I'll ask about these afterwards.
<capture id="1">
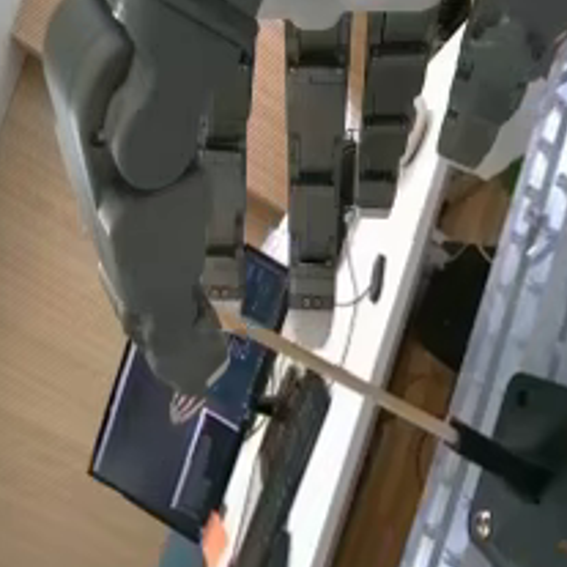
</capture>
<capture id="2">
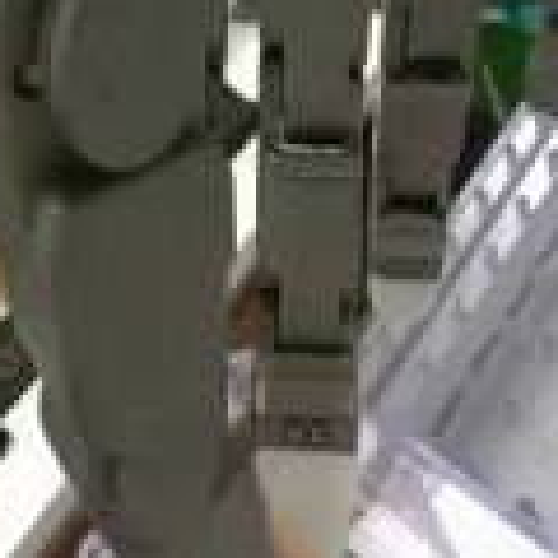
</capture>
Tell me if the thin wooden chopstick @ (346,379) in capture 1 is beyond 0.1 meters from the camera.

yes

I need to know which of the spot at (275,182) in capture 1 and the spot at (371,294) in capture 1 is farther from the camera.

spot at (275,182) in capture 1

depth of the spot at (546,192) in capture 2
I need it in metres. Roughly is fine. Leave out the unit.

0.3

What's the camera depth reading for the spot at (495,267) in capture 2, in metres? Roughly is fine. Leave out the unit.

0.3

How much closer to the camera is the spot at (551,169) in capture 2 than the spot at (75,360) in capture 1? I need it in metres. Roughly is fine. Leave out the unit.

2.2

